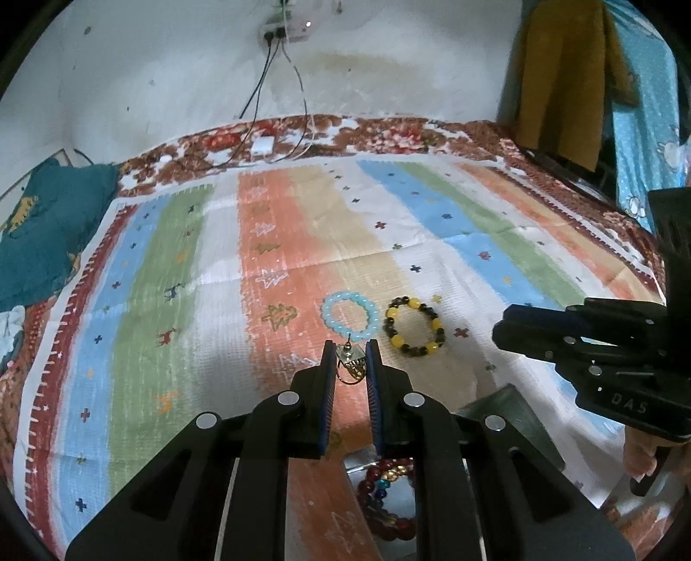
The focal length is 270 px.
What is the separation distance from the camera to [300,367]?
0.822 feet

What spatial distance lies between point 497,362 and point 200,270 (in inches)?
16.02

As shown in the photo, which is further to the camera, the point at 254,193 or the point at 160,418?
the point at 254,193

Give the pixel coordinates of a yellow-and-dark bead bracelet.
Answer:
(414,324)

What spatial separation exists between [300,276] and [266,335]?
0.101 m

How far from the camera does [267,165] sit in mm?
652

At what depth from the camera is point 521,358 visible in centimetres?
25.4

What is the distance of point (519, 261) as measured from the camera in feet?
1.326

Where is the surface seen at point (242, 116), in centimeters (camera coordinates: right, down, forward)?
(-40.3, -63.4, 79.0)

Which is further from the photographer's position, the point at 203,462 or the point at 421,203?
the point at 421,203

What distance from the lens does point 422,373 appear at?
0.250m

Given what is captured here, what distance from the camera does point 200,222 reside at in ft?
1.449

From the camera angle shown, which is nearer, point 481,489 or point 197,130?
point 481,489

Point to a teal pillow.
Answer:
(43, 233)

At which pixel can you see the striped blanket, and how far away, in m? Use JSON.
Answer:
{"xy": [302, 242], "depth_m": 0.405}

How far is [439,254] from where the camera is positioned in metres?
0.394

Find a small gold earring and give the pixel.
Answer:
(352, 367)

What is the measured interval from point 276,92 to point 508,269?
95.3 cm

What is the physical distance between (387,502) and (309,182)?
0.595m

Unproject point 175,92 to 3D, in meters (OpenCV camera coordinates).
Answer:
(-0.636, -0.704, 0.613)

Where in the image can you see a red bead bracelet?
(381,493)

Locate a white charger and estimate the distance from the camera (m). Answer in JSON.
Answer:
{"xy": [264, 144], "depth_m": 0.756}

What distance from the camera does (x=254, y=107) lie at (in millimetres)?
782
